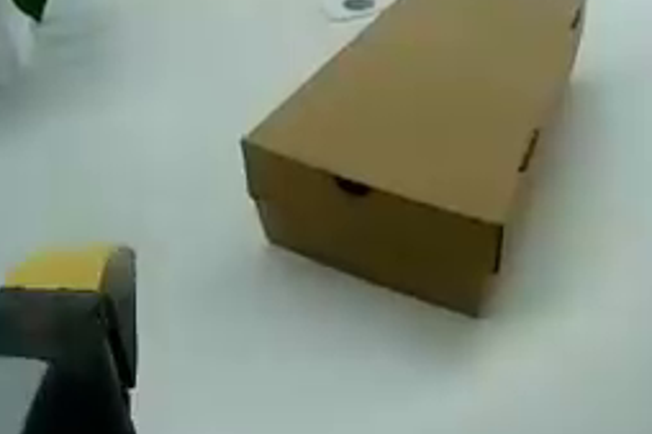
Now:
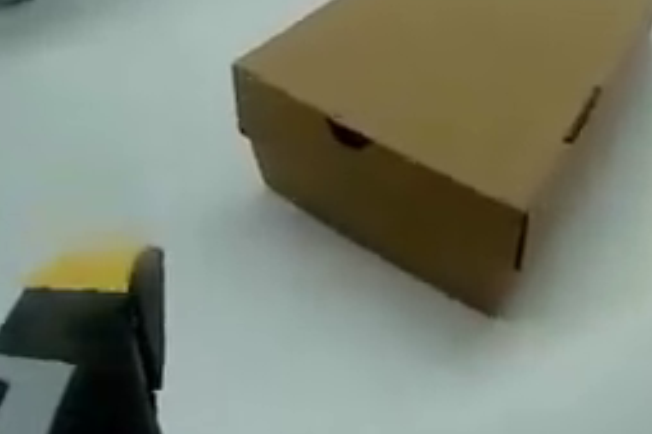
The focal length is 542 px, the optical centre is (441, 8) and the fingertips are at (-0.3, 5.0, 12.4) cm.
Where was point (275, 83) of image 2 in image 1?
[283, 152]
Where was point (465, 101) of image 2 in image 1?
[437, 151]
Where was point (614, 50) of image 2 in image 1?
[546, 97]
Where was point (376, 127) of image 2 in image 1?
[372, 177]
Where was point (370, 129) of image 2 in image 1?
[369, 179]
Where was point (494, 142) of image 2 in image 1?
[465, 179]
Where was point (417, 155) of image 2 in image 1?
[408, 194]
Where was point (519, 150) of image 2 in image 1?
[486, 182]
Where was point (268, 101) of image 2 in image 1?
[276, 168]
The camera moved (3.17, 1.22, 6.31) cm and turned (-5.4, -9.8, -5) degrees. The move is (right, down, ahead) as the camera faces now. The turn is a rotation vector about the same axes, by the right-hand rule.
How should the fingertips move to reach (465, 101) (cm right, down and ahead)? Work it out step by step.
Same point in image 1: (437, 151)
Lens distortion: small
With the camera's turn undone = (437, 151) rotated by (5.4, 9.8, 5) degrees = (519, 102)
Disparity in x = 519 - 465 = 54 px
Pixels from centre = 519 - 441 = 78 px
Depth = (focal length · move right - pixels from centre · move ahead) / disparity = (542 · 3.17 - 78 · 6.31) / 54 = (1718.14 - 492.18) / 54 = 1225.96 / 54 = 22.7 cm
Right of the camera = (x - centre x) · depth / focal length = (465 - 441) · 22.7 / 542 = 1.0 cm
Down from the camera = (y - centre y) · depth / focal length = (101 - 8) · 22.7 / 542 = 3.9 cm
Offset = (right, down, depth) - fingertips = (1.0, 3.9, 22.7) - (-0.3, 5.0, 12.4) = (1.3, -1.1, 10.3) cm
Between the fingers? no
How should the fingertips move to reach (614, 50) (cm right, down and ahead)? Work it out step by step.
Same point in image 1: (546, 97)
Lens distortion: too large to triangulate
Estimated depth ≈ 26.5 cm
Right of the camera ≈ 8.8 cm
Down from the camera ≈ 2.1 cm
Offset = (right, down, depth) - fingertips = (8.8, 2.1, 26.5) - (-0.3, 5.0, 12.4) = (9.1, -2.9, 14.1) cm
Between the fingers? no
